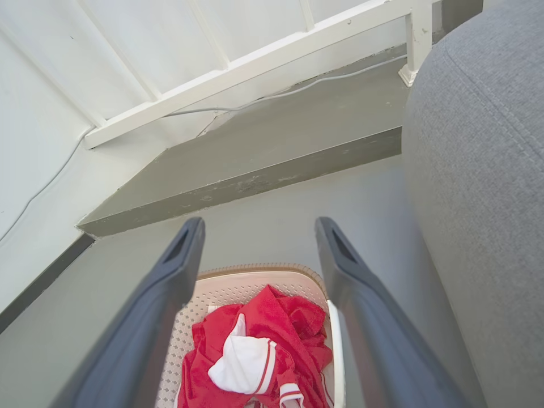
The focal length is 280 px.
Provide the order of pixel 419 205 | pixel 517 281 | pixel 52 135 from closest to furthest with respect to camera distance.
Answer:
pixel 517 281 → pixel 419 205 → pixel 52 135

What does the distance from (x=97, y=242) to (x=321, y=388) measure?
81.5cm

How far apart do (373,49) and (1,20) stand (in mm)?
902

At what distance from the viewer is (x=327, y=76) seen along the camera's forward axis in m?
0.810

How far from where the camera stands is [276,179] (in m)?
0.679

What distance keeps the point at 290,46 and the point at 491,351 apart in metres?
0.589

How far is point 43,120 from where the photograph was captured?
2.155 feet

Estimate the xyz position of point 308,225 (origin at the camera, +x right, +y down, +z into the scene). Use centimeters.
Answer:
(7.4, 4.5, 58.9)

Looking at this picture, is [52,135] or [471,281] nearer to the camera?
[471,281]

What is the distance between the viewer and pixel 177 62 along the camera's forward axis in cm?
80.1

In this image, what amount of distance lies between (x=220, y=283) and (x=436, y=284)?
0.334 meters

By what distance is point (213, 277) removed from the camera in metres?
0.434

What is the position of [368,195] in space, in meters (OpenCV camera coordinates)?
(0.195, -0.018, 0.586)

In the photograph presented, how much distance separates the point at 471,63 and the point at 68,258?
1.056 metres

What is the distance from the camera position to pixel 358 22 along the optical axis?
553mm

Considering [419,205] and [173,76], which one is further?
[173,76]

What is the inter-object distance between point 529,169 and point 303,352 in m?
0.314

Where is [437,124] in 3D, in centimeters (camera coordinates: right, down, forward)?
(15.4, -7.4, 26.9)

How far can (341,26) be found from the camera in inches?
21.98

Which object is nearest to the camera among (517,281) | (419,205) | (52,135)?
(517,281)

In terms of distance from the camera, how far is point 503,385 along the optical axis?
21.4 cm

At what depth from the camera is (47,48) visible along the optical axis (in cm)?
60.4

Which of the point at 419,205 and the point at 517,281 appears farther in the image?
the point at 419,205
